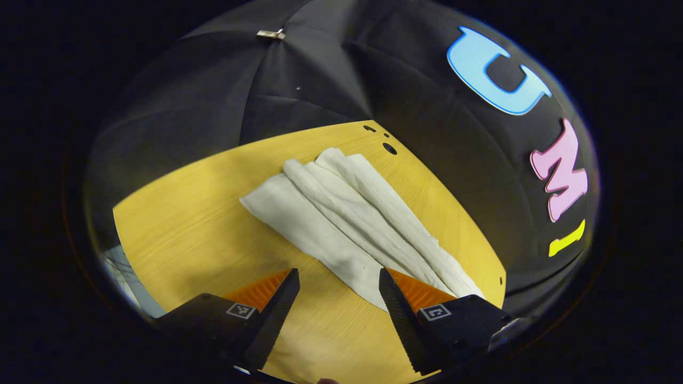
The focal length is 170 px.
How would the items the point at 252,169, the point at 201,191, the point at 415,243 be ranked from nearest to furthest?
the point at 201,191 < the point at 252,169 < the point at 415,243

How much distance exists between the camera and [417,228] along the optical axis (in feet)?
0.929

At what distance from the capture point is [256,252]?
138 mm

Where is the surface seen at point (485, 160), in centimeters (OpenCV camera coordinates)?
(44.7, -12.4, 37.7)

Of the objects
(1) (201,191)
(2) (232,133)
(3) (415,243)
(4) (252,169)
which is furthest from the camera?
(2) (232,133)

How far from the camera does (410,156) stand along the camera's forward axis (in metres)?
0.540

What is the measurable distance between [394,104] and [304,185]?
0.474 metres

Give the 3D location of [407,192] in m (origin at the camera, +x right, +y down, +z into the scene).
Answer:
(0.149, -0.009, 0.365)

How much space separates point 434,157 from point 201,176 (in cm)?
61.8

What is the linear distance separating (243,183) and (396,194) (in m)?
0.268

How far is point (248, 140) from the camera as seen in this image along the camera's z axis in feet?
1.775

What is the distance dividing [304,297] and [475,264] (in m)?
0.492

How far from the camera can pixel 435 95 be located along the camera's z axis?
0.360 meters

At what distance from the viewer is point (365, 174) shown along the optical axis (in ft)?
1.014

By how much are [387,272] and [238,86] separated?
1.998ft

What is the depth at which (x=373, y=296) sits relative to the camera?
160 mm

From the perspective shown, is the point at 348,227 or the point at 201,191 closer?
the point at 201,191

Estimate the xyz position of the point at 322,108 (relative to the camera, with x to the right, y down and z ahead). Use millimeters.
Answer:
(-66, -349, 525)

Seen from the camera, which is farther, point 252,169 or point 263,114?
point 263,114

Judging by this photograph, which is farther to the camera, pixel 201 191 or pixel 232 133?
pixel 232 133

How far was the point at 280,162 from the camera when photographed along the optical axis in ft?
0.738

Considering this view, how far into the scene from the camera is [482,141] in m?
0.352

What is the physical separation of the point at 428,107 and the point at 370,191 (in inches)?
15.36
